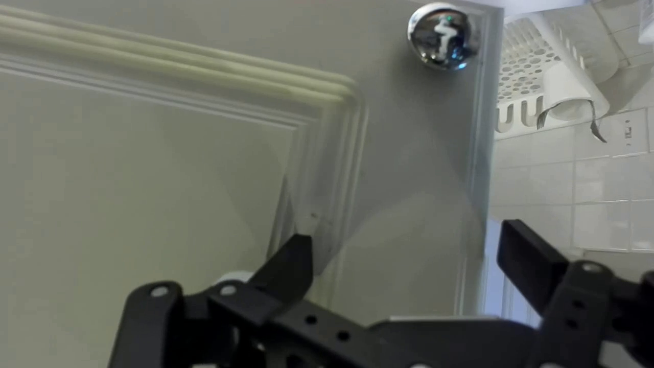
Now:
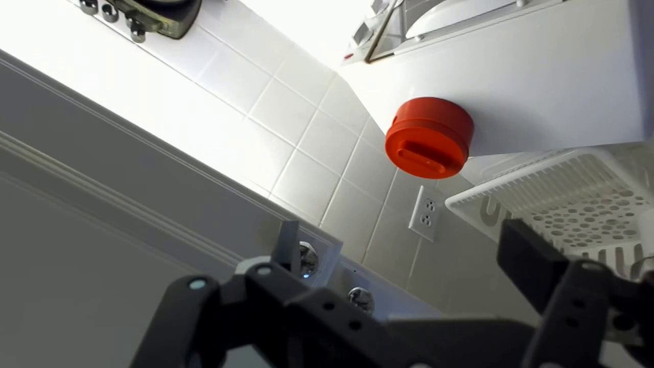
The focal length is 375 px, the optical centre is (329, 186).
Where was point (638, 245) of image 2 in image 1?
[540, 97]
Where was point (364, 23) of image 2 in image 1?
out of view
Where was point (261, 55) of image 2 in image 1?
out of view
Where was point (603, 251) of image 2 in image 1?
[511, 106]
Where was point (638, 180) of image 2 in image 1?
[558, 40]
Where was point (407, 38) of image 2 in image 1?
out of view
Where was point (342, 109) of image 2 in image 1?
out of view
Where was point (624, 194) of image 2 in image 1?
[537, 53]
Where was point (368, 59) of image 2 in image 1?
out of view
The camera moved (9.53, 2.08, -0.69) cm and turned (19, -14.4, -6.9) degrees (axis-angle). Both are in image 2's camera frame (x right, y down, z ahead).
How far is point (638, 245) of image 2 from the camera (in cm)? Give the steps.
Match in image 1: (540, 97)
Lens distortion: small
Corrected for the turn = (540, 97) rotated by (-19, 14.4, 6.9) degrees = (687, 256)
Shift in x = 687 − 638 = 49 px
Pixels from centre = 687 − 329 = 358 px
Depth = (focal length × move right − pixels from centre × move ahead) ÷ shift = (375 × 9.53 − 358 × (-0.69)) ÷ 49 = (3573.75 − (-247.02)) ÷ 49 = 3820.77 ÷ 49 = 78.0 cm
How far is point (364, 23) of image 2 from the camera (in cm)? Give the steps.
Match in image 1: out of view, so can't triangulate
Depth by eye ≈ 58.0 cm
